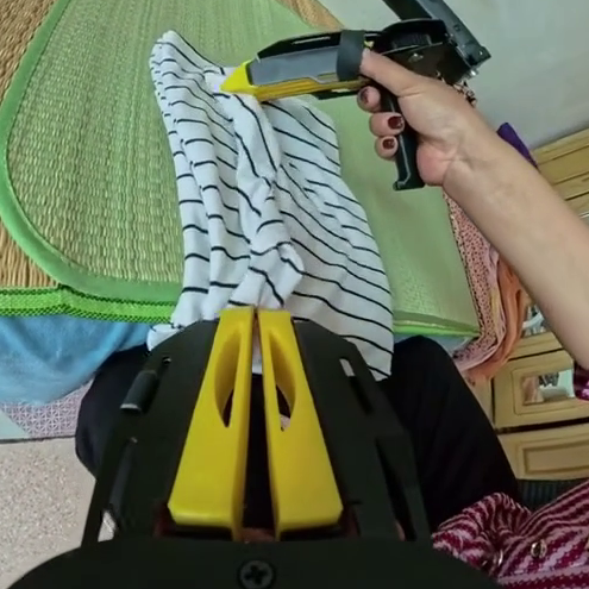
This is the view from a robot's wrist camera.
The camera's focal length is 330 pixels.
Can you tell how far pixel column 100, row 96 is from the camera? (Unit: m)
0.225
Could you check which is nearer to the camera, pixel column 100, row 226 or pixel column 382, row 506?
pixel column 382, row 506
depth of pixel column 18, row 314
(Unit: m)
0.143
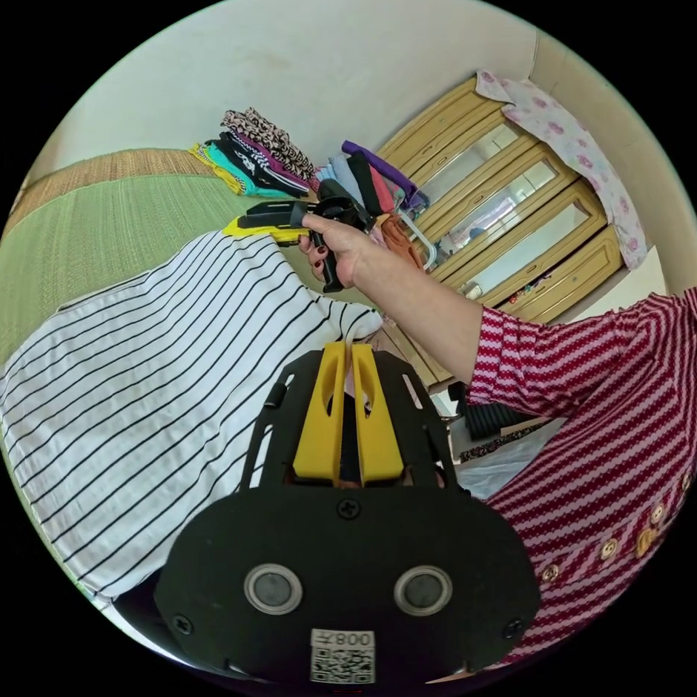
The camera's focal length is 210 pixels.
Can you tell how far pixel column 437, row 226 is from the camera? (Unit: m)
1.230
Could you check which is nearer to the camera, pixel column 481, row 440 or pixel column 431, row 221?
pixel column 481, row 440
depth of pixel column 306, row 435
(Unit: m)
0.071
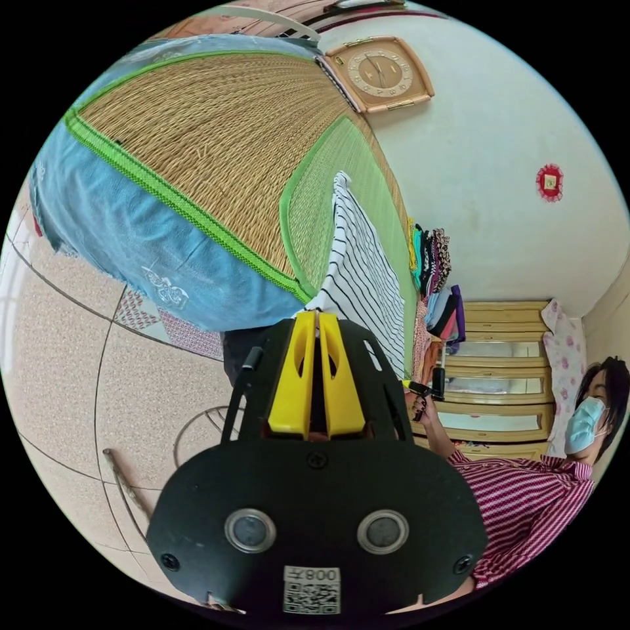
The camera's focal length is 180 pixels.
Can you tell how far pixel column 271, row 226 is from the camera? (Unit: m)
0.182
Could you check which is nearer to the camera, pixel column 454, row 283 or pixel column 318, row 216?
pixel column 318, row 216
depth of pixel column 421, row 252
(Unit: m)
0.962
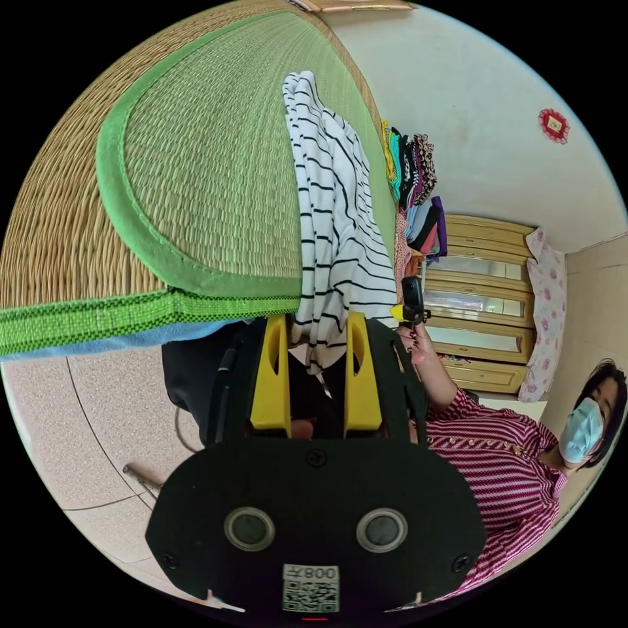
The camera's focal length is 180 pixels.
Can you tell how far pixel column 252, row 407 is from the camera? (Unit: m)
0.067
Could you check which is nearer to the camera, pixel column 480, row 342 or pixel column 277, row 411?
pixel column 277, row 411
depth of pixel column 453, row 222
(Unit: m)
1.362
